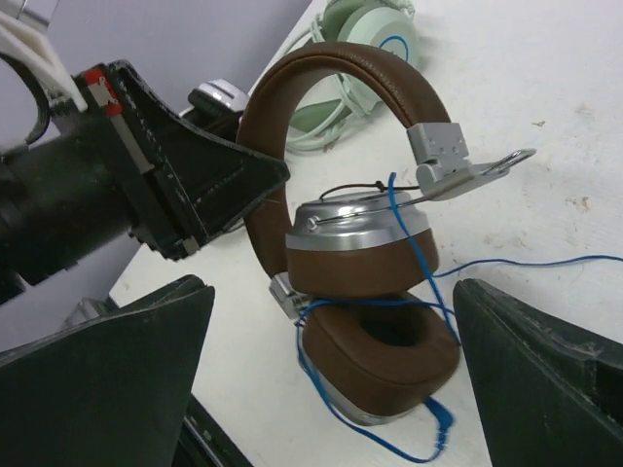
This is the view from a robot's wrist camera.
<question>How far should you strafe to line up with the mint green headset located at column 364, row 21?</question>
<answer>It's 3.0 centimeters right.</answer>
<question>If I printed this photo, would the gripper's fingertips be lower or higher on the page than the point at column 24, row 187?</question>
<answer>In the photo, the gripper's fingertips appear lower than the point at column 24, row 187.</answer>
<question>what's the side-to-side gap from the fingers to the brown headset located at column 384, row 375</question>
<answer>Something like 2.2 centimeters right.</answer>
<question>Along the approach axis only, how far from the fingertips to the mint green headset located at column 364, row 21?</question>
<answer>The mint green headset located at column 364, row 21: 37.2 centimeters.</answer>
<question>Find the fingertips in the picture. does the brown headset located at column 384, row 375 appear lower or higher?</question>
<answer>In the picture, the brown headset located at column 384, row 375 appears lower than the fingertips.</answer>
